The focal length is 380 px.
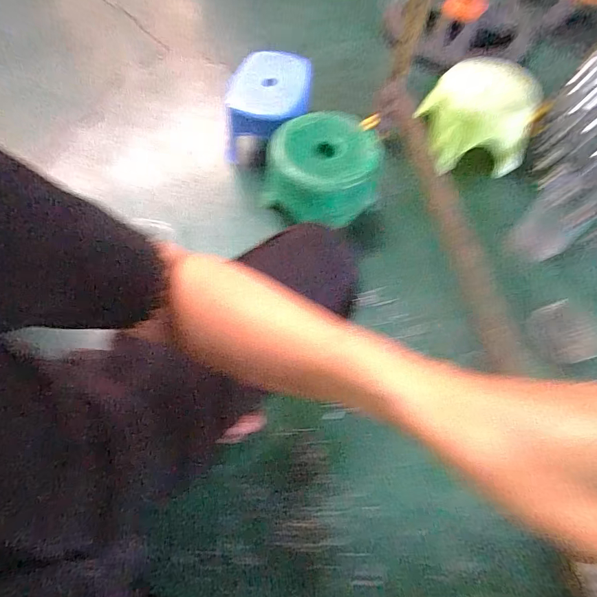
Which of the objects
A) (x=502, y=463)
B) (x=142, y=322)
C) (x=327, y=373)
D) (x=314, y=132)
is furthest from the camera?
(x=314, y=132)

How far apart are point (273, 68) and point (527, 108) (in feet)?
1.997

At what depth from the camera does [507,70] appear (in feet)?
3.083

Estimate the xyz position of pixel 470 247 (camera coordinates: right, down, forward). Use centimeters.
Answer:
(41.4, -12.4, 92.7)

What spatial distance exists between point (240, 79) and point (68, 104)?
1.631 feet

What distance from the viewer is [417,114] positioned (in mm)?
1016

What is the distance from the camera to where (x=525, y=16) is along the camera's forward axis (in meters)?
1.348

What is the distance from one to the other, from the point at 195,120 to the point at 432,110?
60.6 centimetres

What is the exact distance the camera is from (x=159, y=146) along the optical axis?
98.8cm

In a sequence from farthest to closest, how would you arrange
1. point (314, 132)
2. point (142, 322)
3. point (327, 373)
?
1. point (314, 132)
2. point (142, 322)
3. point (327, 373)

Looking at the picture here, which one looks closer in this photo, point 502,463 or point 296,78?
point 502,463

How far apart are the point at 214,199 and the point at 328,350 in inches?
30.59

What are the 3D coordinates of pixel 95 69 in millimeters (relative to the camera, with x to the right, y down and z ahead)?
(-636, -718, 1205)

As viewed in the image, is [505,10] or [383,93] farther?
[505,10]

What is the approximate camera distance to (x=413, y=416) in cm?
16.5

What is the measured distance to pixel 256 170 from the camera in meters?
0.904

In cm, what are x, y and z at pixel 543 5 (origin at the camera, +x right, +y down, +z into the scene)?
(85.3, -102.4, 134.0)

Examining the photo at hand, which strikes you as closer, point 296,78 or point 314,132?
point 314,132

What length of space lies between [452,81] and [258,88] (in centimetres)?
47.8

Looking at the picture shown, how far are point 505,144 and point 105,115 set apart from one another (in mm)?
1019

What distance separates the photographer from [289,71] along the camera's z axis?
34.62 inches

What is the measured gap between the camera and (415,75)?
1260 mm

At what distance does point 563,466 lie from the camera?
133 mm
